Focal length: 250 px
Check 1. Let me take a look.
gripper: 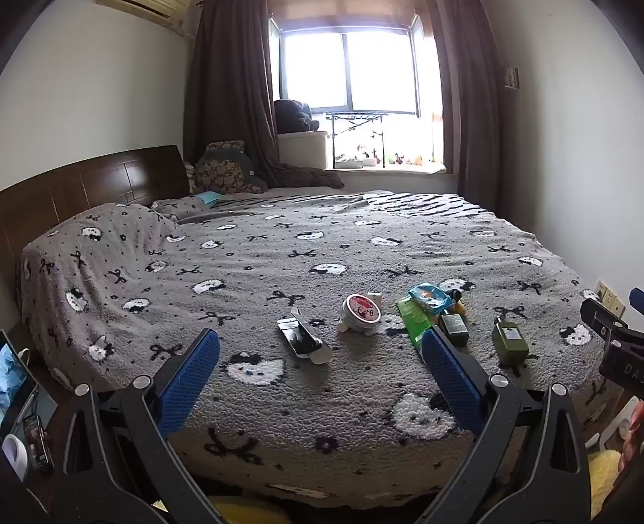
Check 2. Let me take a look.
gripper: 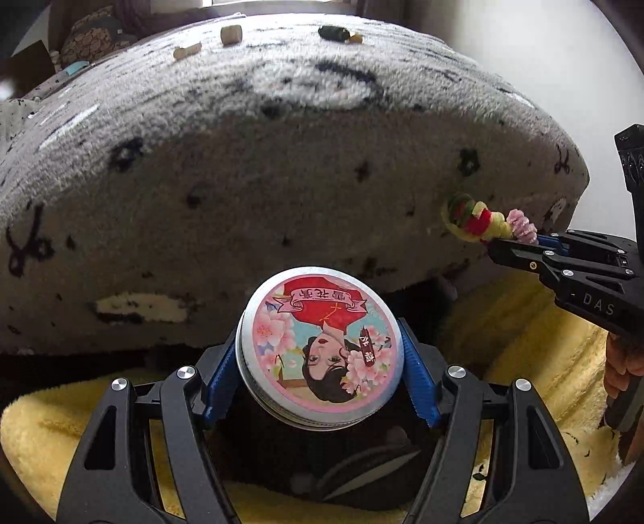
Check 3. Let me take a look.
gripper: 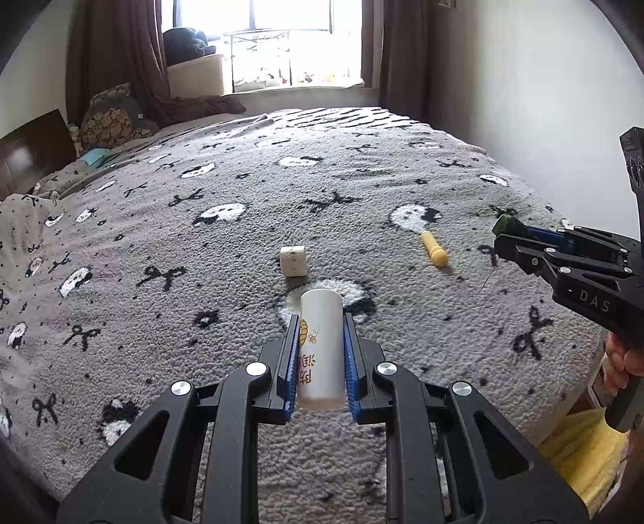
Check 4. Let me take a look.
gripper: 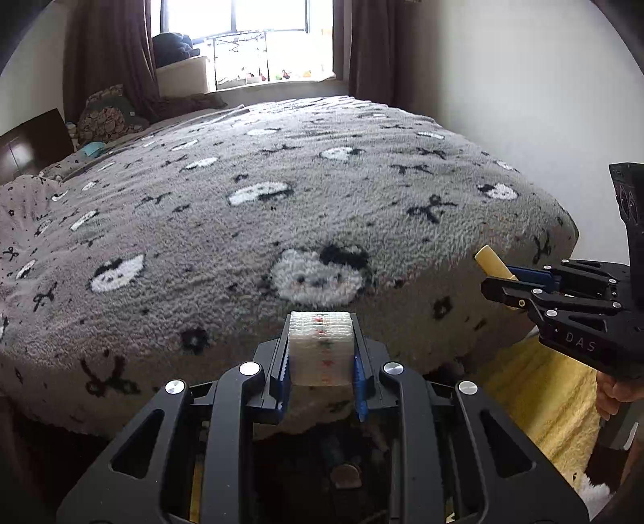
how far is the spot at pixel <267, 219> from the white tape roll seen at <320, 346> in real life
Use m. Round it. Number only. 0.24
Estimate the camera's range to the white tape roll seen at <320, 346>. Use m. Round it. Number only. 0.09
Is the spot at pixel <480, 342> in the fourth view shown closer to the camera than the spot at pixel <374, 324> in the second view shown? no
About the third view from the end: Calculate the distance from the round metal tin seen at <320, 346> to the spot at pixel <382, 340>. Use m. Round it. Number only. 0.03
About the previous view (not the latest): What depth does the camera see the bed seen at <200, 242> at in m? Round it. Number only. 0.33
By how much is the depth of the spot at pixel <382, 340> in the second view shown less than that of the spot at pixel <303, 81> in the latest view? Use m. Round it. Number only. 1.38
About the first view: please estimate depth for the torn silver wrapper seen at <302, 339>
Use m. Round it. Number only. 0.39
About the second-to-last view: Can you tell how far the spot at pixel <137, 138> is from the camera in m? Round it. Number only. 1.03
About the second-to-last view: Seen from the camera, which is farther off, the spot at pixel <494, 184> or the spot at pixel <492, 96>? spot at pixel <492, 96>
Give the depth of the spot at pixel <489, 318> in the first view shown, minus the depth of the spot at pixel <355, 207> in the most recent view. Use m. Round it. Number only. 0.08
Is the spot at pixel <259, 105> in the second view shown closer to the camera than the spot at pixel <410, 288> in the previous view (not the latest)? yes
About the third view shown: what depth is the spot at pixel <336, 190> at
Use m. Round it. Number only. 0.43
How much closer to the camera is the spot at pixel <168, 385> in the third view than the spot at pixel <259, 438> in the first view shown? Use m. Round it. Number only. 0.07
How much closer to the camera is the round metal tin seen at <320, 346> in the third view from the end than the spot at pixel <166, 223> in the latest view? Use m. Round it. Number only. 0.22
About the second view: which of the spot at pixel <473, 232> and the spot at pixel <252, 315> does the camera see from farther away spot at pixel <473, 232>
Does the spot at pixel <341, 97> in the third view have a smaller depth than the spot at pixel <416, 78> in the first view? yes
